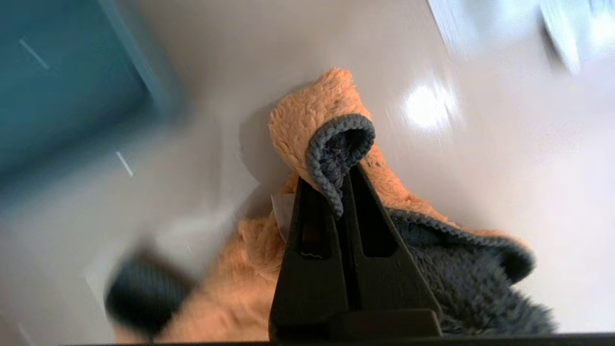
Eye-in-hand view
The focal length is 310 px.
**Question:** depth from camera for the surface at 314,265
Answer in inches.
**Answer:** The camera is separated from the surface at 314,265 by 3.2 inches.

